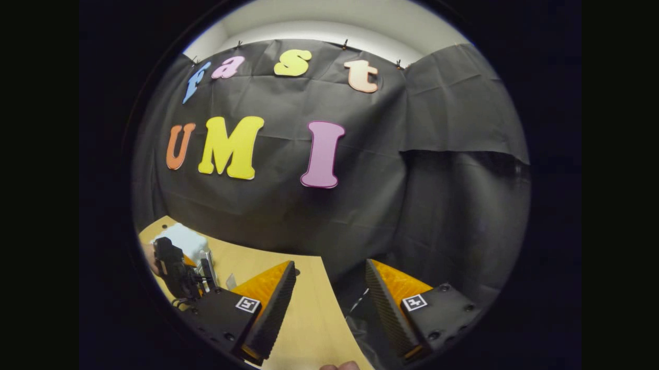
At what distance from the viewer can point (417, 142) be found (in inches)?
31.71

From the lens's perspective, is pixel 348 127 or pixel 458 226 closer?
pixel 458 226

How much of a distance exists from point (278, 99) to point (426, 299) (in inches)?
35.17

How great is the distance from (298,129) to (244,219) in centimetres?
52.5

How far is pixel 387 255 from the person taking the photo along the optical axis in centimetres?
89.5

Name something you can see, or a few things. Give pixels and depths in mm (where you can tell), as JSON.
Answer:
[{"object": "suitcase", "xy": [181, 239]}, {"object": "black cloth wall", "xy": [330, 207], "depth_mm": 781}]

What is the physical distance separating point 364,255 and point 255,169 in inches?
29.40

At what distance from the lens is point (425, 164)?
0.80 metres

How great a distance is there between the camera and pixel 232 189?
70.1 cm

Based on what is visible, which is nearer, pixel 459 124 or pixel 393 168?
pixel 459 124

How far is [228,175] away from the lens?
2.280ft

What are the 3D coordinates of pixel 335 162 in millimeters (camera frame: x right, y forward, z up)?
(26, 764, 114)

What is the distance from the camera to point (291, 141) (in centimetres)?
71.8

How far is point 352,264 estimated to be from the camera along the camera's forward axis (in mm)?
835

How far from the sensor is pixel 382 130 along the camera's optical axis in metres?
0.84

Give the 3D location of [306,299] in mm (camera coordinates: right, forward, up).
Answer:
(-75, 452, -433)

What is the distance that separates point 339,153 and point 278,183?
30.5cm
